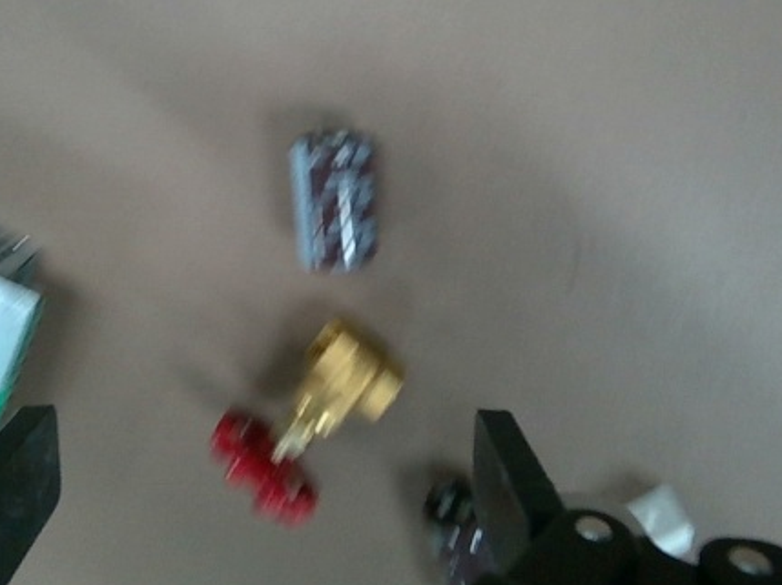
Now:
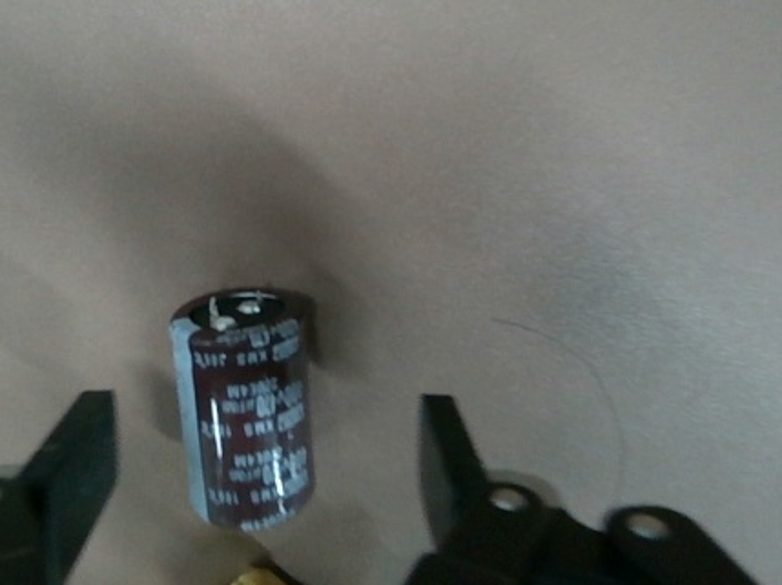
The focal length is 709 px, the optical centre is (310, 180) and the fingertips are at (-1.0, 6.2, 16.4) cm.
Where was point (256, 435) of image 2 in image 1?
[340, 210]
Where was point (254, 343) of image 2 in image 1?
[343, 151]
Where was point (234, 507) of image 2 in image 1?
[326, 260]
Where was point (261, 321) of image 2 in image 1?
[348, 139]
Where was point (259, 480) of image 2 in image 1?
[340, 240]
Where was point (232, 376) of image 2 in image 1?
[328, 174]
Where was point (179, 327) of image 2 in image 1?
[297, 149]
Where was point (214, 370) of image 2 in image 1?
[317, 171]
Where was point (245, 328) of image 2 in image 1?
[337, 142]
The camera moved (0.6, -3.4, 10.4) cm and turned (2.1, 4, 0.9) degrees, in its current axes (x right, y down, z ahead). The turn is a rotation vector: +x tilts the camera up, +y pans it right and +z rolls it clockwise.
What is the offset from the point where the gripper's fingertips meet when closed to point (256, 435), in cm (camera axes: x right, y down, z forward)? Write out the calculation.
In image 1: (340, 210)
Lens distortion: small
Without the rotation = (340, 210) rotated by (-2.1, -4, -0.9) degrees = (291, 236)
Disparity in y = 236 − 435 = -199 px
Pixels from centre = 236 − 180 = 56 px
Depth = (focal length × move down − pixels from centre × move ahead) / disparity = (709 × (-3.4) − 56 × 10.4) / (-199) = (-2410.6 − 582.4) / (-199) = -2993 / (-199) = 15.0 cm
Right of the camera = (x − centre x) × depth / focal length = (256 − 310) × 15.0 / 709 = -1.1 cm
Down from the camera = (y − centre y) × depth / focal length = (435 − 180) × 15.0 / 709 = 5.4 cm
Offset = (right, down, depth) − fingertips = (-1.1, 5.4, 15.0) − (-1.0, 6.2, 16.4) = (-0.1, -0.8, -1.4) cm
Between the fingers? yes
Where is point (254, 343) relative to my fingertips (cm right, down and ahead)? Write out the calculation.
In image 1: (343, 151)
Lens distortion: small
Without the rotation = (343, 151) rotated by (-2.1, -4, -0.9) degrees = (293, 177)
Disparity in y = 177 − 343 = -166 px
Pixels from centre = 177 − 180 = -3 px
Depth = (focal length × move down − pixels from centre × move ahead) / disparity = (709 × (-3.4) − (-3) × 10.4) / (-166) = (-2410.6 − (-31.2)) / (-166) = -2379.4 / (-166) = 14.3 cm
Right of the camera = (x − centre x) × depth / focal length = (254 − 310) × 14.3 / 709 = -1.1 cm
Down from the camera = (y − centre y) × depth / focal length = (343 − 180) × 14.3 / 709 = 3.3 cm
Offset = (right, down, depth) − fingertips = (-1.1, 3.3, 14.3) − (-1.0, 6.2, 16.4) = (-0.1, -2.9, -2.1) cm
Between the fingers? no
